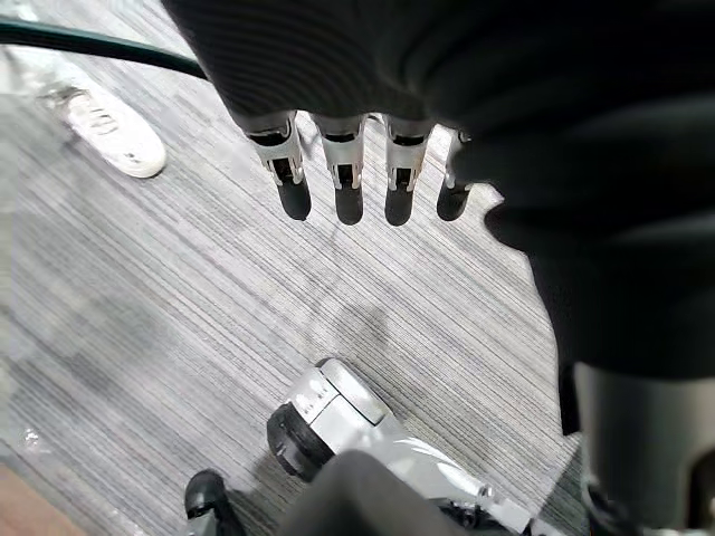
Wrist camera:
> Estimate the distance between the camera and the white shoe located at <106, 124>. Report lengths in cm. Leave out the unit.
60.3
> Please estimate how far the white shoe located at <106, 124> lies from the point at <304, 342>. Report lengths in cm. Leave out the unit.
52.7
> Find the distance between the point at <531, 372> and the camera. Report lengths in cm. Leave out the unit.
65.6
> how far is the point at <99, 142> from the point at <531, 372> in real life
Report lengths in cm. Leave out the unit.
89.7
